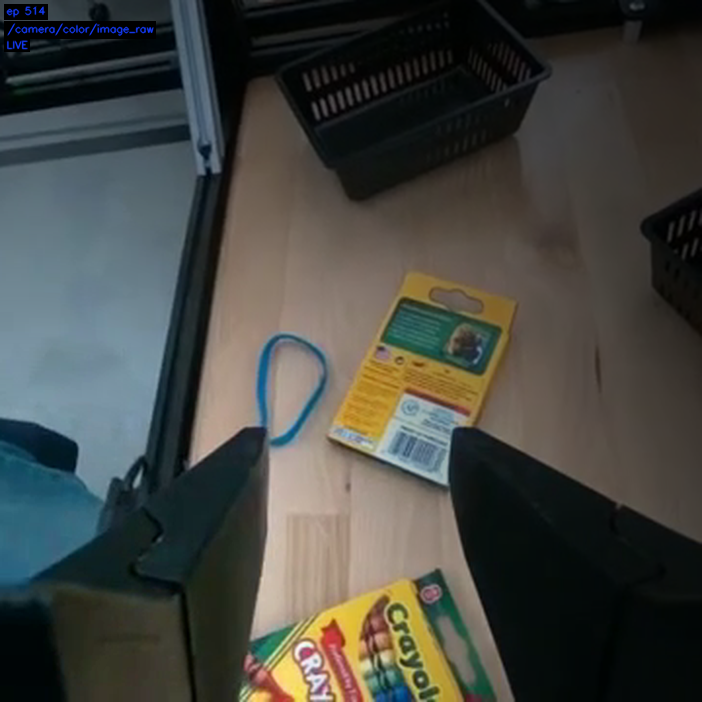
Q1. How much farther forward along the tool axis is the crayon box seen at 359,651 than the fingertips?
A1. 13.1 cm

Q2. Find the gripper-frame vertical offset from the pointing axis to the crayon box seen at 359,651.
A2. down by 18.2 cm

